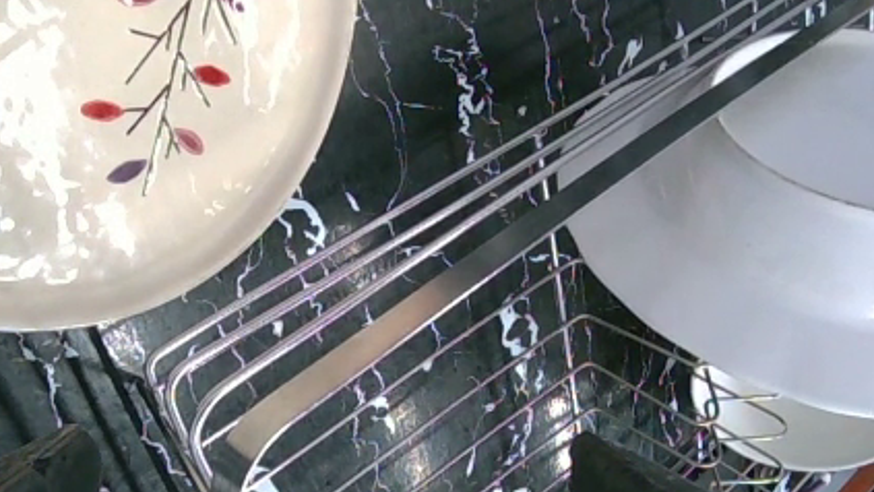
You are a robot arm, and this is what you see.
Question: If you swept your gaze across the photo from one side edge to the other, which edge, left or right, should you start from to reach the white plate @ (784, 271) as late as possible?
Options: right | left
Answer: left

Question: If only the right half of the picture were kept, would the white plate @ (784, 271) be cropped out?
Options: no | yes
Answer: no

